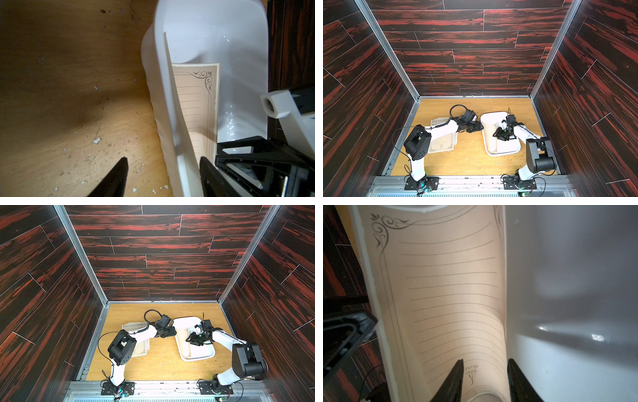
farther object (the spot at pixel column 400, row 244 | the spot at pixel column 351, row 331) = spot at pixel column 400, row 244
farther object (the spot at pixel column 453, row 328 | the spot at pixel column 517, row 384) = spot at pixel column 453, row 328
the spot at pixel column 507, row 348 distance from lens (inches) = 5
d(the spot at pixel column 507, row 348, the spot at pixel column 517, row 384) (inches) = 3
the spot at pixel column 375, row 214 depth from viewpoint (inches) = 4
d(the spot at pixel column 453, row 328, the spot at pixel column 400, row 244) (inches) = 4
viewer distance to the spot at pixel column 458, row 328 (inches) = 6
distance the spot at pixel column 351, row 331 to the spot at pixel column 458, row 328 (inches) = 4
